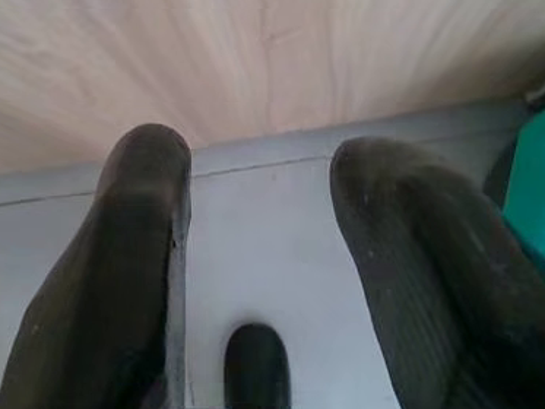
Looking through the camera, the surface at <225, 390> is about 25.2 inches away.
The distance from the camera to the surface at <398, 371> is 3.2 inches.
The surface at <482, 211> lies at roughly 2.8 inches from the camera.
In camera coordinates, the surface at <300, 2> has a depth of 10.8 inches.
